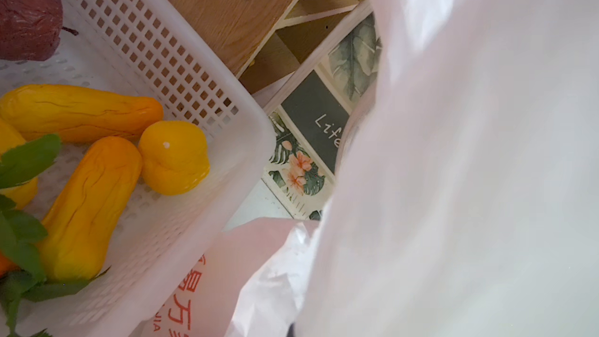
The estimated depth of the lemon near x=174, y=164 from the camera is 281 mm.
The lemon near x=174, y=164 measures 56 mm across.
